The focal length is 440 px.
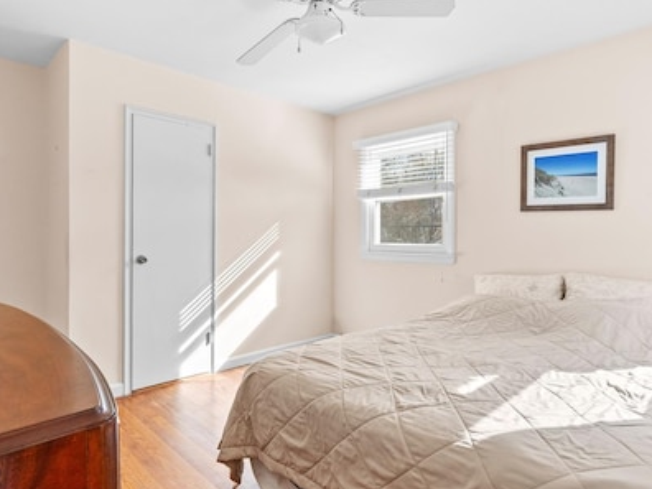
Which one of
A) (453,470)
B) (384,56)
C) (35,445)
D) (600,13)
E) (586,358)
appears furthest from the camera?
(384,56)

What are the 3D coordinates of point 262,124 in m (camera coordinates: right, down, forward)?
(-0.57, -1.10, 4.06)

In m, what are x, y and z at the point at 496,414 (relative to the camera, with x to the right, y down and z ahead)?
(0.56, 0.55, 1.43)

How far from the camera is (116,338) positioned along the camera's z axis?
3.21 meters

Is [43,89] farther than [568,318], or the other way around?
[43,89]

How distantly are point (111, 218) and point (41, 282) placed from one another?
2.75 feet

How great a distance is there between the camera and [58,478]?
0.59 meters

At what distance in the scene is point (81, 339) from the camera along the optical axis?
3.05 m

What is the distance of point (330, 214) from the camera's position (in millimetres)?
4651

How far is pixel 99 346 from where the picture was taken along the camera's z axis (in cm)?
313

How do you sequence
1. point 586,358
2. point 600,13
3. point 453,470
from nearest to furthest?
point 453,470 → point 586,358 → point 600,13

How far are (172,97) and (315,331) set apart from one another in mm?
2553

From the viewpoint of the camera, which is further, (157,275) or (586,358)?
(157,275)

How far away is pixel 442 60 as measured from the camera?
3173mm

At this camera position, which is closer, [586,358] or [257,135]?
[586,358]

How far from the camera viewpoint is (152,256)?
338 centimetres

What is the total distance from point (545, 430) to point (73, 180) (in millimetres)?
3080

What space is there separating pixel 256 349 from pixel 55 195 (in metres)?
2.04

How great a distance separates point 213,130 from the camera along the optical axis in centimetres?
370

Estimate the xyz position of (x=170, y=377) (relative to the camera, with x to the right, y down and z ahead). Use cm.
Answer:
(-120, 103, 347)

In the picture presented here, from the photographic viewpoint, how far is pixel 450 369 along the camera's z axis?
1872 mm

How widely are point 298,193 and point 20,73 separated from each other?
2373 millimetres

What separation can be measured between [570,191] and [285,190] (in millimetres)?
2430
